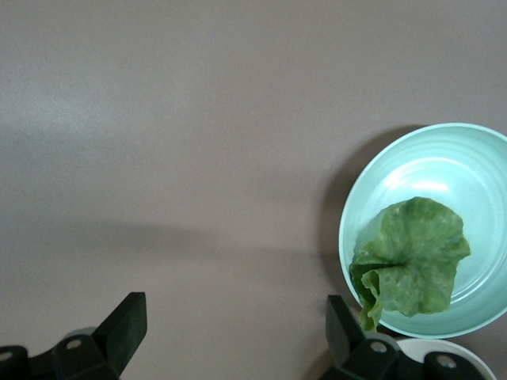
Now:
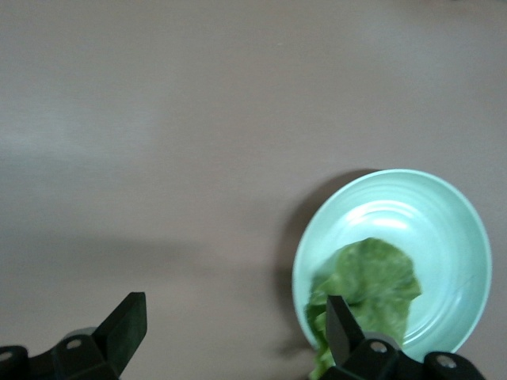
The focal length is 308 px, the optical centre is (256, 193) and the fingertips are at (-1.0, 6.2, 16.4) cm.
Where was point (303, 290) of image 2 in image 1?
[347, 250]
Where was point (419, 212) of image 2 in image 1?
[471, 169]
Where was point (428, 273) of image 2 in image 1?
[479, 233]
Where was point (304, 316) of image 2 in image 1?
[349, 275]
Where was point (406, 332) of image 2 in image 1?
[453, 292]
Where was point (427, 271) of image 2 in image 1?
[477, 231]
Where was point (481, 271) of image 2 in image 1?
out of view
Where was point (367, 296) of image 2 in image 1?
[412, 256]
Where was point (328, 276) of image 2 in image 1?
[373, 236]
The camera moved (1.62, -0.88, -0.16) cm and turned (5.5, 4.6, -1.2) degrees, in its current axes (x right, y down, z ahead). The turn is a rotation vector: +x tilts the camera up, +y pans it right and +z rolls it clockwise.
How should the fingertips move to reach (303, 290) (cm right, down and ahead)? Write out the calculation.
Match in image 1: (347, 250)
Lens distortion: small
With the camera's turn undone = (347, 250) rotated by (-5.5, -4.6, 1.2) degrees = (321, 281)
Shift in x = 321 - 303 = 18 px
Pixels from centre = 321 - 256 = 65 px
Depth = (focal length × move right - pixels from centre × move ahead) / shift = (308 × 1.62 - 65 × (-0.16)) / 18 = (498.96 - (-10.4)) / 18 = 509.36 / 18 = 28.3 cm
Right of the camera = (x - centre x) × depth / focal length = (303 - 256) × 28.3 / 308 = 4.3 cm
Down from the camera = (y - centre y) × depth / focal length = (290 - 193) × 28.3 / 308 = 8.9 cm
Offset = (right, down, depth) - fingertips = (4.3, 8.9, 28.3) - (-1.0, 6.2, 16.4) = (5.3, 2.7, 11.9) cm
Between the fingers? no
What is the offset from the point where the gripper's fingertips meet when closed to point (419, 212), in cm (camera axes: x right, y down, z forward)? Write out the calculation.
Match in image 1: (471, 169)
Lens distortion: small
With the camera's turn undone = (471, 169) rotated by (-5.5, -4.6, 1.2) degrees = (436, 203)
Shift in x = 436 - 419 = 17 px
Pixels from centre = 436 - 256 = 180 px
Depth = (focal length × move right - pixels from centre × move ahead) / shift = (308 × 1.62 - 180 × (-0.16)) / 17 = (498.96 - (-28.8)) / 17 = 527.76 / 17 = 31.0 cm
Right of the camera = (x - centre x) × depth / focal length = (419 - 256) × 31.0 / 308 = 16.4 cm
Down from the camera = (y - centre y) × depth / focal length = (212 - 193) × 31.0 / 308 = 1.9 cm
Offset = (right, down, depth) - fingertips = (16.4, 1.9, 31.0) - (-1.0, 6.2, 16.4) = (17.4, -4.3, 14.6) cm
Between the fingers? no
